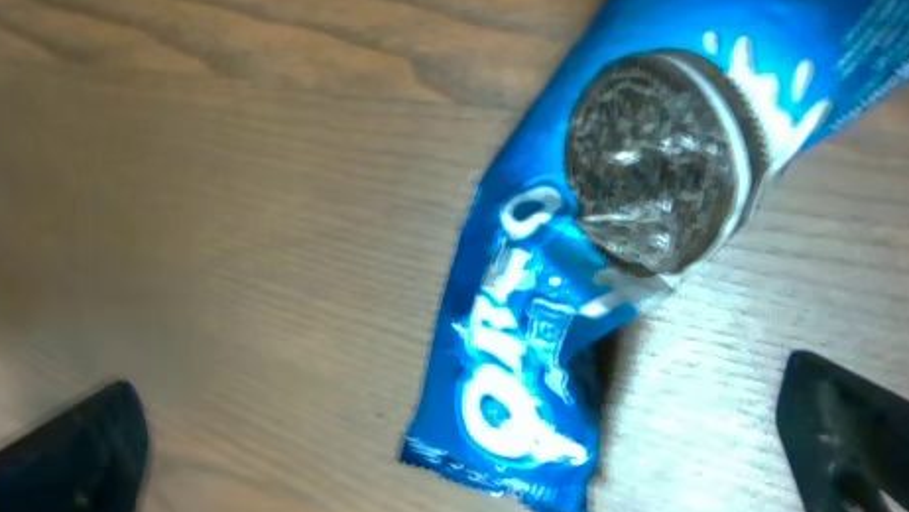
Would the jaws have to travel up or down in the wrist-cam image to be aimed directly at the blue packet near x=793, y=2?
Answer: Up.
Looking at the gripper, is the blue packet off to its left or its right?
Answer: Right.
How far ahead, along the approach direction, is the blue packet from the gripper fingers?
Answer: ~41 millimeters.
